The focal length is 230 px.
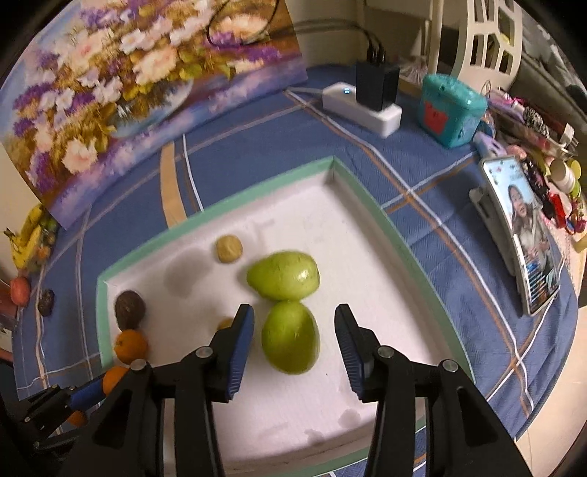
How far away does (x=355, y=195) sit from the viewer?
19.0 centimetres

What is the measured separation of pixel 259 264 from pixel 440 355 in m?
0.159

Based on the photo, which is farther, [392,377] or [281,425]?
[281,425]

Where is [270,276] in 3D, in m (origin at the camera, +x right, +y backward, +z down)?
(-0.015, -0.150, 0.016)

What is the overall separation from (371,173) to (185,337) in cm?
24.2

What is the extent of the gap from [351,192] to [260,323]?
0.138 metres

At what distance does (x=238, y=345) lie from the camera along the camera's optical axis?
0.083 metres

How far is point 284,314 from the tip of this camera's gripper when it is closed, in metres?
0.008

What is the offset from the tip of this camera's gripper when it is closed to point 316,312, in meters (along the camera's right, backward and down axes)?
(0.017, -0.039, 0.010)

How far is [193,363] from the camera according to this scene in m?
0.067

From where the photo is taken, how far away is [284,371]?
0.128m

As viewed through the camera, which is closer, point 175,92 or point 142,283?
point 142,283

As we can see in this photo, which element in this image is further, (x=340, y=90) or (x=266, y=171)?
(x=340, y=90)

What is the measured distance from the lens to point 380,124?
0.764ft

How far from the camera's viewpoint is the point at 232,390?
0.066 metres

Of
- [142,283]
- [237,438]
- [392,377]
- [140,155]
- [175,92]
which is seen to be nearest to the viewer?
[392,377]

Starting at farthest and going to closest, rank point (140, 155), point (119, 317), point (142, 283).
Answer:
point (140, 155) → point (142, 283) → point (119, 317)

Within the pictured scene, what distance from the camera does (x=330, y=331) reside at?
0.159 metres

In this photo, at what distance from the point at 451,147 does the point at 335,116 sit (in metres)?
0.168

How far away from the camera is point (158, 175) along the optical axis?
0.893ft

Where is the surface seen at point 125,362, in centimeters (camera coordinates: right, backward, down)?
(-15.4, -14.6, 10.3)

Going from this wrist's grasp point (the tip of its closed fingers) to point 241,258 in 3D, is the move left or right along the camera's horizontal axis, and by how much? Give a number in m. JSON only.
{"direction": "left", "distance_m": 0.047}

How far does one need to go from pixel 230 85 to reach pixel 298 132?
167 mm

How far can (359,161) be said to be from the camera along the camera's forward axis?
0.736ft

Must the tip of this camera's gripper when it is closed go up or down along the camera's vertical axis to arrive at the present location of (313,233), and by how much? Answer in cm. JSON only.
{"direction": "up", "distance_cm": 5.2}

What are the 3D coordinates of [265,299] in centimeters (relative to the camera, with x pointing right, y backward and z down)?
(-2.2, -17.7, 3.9)

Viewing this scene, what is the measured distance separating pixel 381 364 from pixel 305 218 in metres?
0.154
